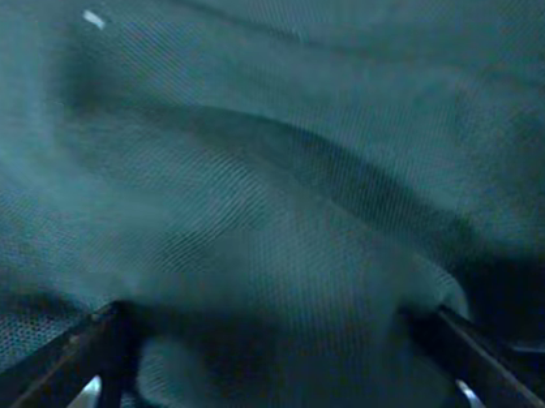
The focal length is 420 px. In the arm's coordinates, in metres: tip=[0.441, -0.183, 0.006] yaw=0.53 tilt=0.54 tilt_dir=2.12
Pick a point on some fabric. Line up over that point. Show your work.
Fabric: at (278, 138)
Where the gripper would land: (283, 327)
Offset right in the image ~ -0.001 m
Offset up in the image ~ 0.044 m
Image right, in the arm's axes = (cos(yaw), sin(yaw)) = (cos(0.53), sin(0.53)) = (0.863, 0.506)
Image up, in the arm's axes = (-sin(yaw), cos(yaw)) = (-0.506, 0.863)
Move = offset right * image right + offset up * image up = -0.001 * (0.863, 0.506) + 0.044 * (-0.506, 0.863) = (-0.023, 0.037) m
Target = tip + move = (0.441, -0.183) + (-0.023, 0.037) = (0.418, -0.146) m
Length of the move = sqrt((-0.023)**2 + 0.037**2) = 0.044 m
Already lined up (within 0.02 m)? 0.044 >= 0.02, so no
